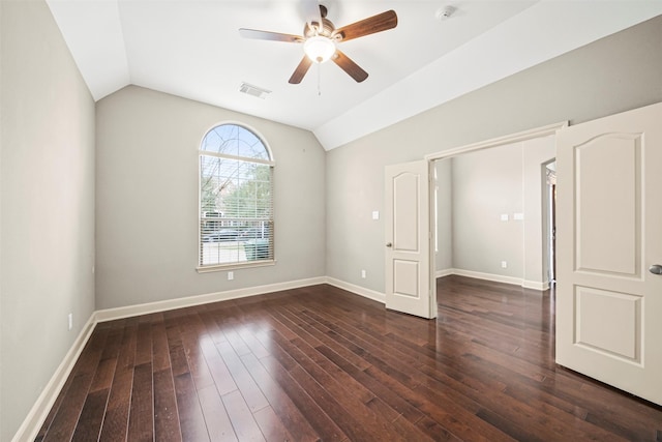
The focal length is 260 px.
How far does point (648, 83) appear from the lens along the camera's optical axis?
1.93m

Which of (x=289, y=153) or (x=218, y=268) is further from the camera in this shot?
(x=289, y=153)

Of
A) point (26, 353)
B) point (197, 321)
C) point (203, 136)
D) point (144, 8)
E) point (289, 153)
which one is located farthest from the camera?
point (289, 153)

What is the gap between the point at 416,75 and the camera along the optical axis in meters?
3.17

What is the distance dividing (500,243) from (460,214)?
1.11 m

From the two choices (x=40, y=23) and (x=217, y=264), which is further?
(x=217, y=264)

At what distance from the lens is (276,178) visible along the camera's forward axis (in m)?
4.78

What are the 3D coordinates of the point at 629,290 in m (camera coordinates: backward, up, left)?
(-1.89, -0.51, -2.20)

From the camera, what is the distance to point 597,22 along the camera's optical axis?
2.05 meters

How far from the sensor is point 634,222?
187 cm

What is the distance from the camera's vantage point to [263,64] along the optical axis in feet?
9.93

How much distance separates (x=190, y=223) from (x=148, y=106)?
1.73 m

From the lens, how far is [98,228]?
3.28 m

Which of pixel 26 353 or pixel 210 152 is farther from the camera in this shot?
pixel 210 152

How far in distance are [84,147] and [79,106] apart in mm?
434

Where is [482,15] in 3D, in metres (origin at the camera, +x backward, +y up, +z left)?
(-2.26, 1.81, -1.33)

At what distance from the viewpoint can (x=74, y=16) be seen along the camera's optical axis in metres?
2.04

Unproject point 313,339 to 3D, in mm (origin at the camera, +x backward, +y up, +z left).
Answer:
(-2836, -1302, 189)

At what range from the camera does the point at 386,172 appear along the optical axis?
386 centimetres

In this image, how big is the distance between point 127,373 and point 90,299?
4.83 ft

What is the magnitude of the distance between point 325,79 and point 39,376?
3789 mm

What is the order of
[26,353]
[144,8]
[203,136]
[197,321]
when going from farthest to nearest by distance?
[203,136], [197,321], [144,8], [26,353]

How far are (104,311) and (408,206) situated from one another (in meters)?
4.22
